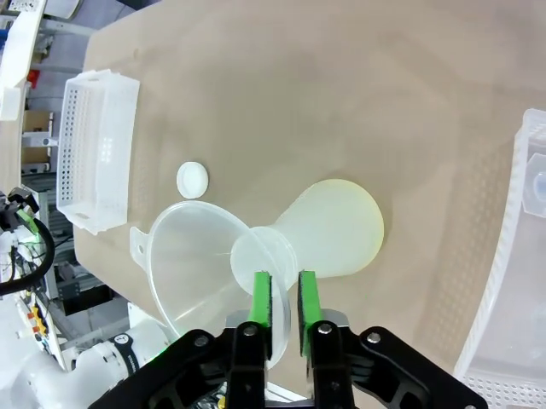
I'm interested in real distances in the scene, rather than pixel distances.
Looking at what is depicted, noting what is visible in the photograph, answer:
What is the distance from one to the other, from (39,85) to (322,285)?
4.383 meters

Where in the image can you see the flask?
(328, 231)

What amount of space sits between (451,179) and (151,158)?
442 mm

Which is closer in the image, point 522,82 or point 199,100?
point 522,82

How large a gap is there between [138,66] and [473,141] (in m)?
0.541

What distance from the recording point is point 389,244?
0.313 meters

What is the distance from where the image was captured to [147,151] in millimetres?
490

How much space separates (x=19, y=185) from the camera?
3.412ft

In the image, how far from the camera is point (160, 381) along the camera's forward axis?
0.252 ft

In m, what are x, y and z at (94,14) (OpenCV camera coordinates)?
(-1.667, -1.799, 2.076)

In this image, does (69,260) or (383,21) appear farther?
(69,260)

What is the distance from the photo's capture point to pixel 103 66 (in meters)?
0.552

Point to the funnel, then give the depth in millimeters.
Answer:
[200,265], 182 millimeters

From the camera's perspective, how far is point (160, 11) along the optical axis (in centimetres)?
45.1

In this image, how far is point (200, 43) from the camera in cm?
41.1

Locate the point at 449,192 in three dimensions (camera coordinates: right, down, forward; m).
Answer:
(0.175, -0.017, 0.277)

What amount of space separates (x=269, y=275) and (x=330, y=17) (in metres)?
0.319

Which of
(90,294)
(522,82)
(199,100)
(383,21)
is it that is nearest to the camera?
(522,82)

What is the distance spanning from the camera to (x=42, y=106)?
2.847 meters
